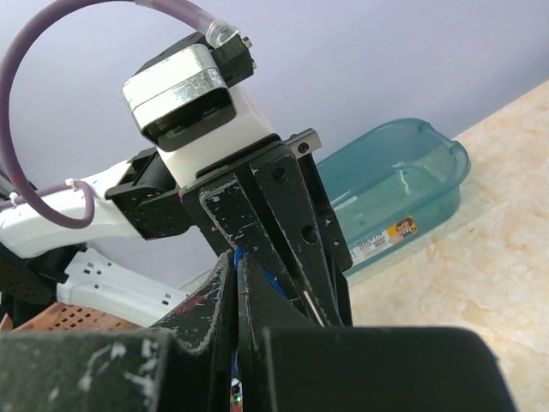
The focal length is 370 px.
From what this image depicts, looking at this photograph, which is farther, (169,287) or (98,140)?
(98,140)

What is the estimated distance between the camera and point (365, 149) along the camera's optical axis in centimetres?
73.0

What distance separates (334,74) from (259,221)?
0.55 metres

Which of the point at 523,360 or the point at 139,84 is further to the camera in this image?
the point at 523,360

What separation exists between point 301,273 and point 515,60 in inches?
29.57

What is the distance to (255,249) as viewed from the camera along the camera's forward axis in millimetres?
188

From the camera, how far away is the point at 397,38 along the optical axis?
0.66 m

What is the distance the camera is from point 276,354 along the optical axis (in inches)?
1.30

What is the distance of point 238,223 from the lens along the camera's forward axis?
184mm

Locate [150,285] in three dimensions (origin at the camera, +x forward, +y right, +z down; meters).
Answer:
(0.471, -0.162, 0.103)

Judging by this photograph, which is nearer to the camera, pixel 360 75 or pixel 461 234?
pixel 461 234

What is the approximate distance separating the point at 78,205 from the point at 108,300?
0.16 meters

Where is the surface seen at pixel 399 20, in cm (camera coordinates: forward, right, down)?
(64.5, 21.1, -31.6)

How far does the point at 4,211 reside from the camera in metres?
0.38

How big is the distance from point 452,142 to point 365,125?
0.19 m

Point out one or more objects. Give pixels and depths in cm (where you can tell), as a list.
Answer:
- teal tub [401, 184]: 70.2 cm
- blue wire [276, 288]

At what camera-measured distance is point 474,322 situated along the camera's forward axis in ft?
1.52

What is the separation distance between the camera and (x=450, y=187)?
1.711ft
